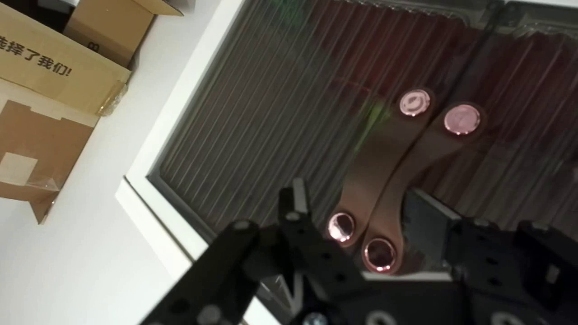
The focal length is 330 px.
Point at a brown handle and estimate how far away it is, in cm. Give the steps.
Position in the image: (390, 140)
Endpoints: (358, 152), (392, 172)
Apparent span = √((392 − 358)² + (172 − 152)²) = 39 px
Physical span ≈ 2.0 cm
Distance = focal length × physical span / apparent span = 330 × 2.0 / 39 = 16.9 cm
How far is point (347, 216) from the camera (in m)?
0.167
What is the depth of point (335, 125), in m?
0.202
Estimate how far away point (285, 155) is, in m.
0.215
